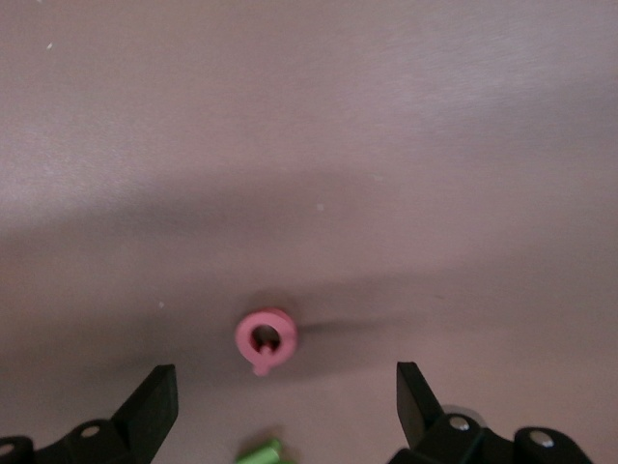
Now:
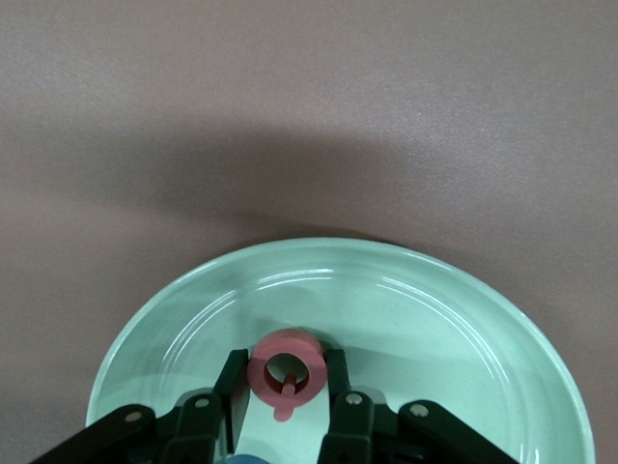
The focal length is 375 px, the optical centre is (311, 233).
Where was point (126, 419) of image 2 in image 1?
on the gripper
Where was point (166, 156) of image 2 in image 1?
out of view
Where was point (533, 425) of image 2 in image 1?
out of view
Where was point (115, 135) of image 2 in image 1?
out of view
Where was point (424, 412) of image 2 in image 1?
on the gripper
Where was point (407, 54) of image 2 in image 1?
out of view
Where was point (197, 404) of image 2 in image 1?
on the gripper
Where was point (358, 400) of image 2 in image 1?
on the gripper
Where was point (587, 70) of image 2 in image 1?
out of view
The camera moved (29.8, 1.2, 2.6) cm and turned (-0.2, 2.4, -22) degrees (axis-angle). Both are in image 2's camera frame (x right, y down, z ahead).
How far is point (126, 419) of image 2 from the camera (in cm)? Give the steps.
Match in image 1: it moves with the camera, so can't triangulate
Estimated depth ≈ 10.6 cm
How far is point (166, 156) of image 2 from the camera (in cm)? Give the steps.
Match in image 1: out of view, so can't triangulate
Estimated depth ≈ 14.9 cm
